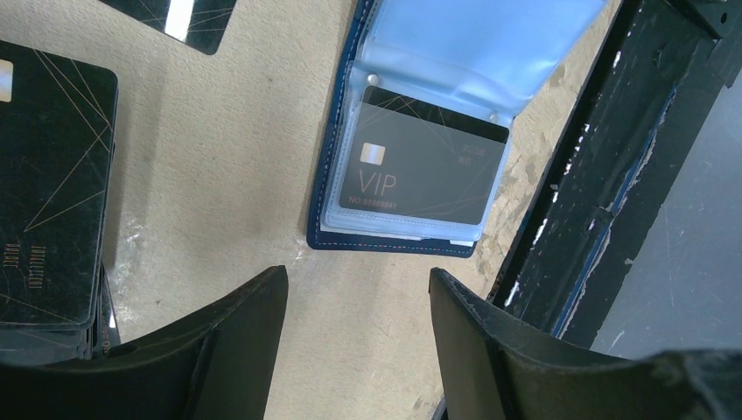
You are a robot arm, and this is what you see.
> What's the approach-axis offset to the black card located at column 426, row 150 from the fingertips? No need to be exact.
To be level with the black card located at column 426, row 150, the gripper must still advance 6 cm.
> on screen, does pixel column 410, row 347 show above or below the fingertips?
In the photo, pixel column 410, row 347 is below the fingertips.
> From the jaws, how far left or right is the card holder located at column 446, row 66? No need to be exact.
Lining my fingers up with the card holder located at column 446, row 66 takes a sideways move of 4 cm right.
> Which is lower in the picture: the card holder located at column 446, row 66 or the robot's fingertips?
The robot's fingertips are lower in the picture.
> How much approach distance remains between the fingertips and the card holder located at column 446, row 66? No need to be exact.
The approach depth from the fingertips to the card holder located at column 446, row 66 is about 8 cm.
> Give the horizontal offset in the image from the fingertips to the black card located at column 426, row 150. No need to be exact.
Laterally, the black card located at column 426, row 150 lies away from the gripper tips by 3 cm right.
